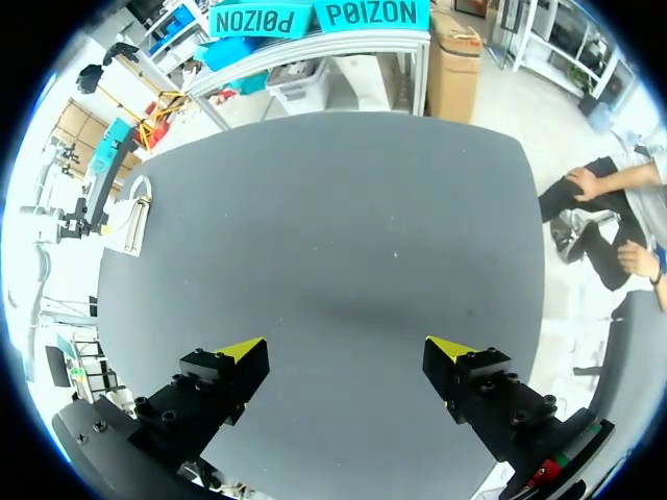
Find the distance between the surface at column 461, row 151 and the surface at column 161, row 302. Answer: around 0.577 meters
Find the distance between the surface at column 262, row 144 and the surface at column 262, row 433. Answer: around 0.467 meters
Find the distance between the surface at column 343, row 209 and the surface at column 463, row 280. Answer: around 0.169 meters
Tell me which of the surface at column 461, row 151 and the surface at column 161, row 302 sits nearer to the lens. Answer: the surface at column 461, row 151
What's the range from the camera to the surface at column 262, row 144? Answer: around 0.328 meters
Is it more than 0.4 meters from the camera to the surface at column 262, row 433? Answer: no
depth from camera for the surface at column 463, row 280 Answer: around 0.228 meters
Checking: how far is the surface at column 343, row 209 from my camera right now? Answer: around 0.273 meters
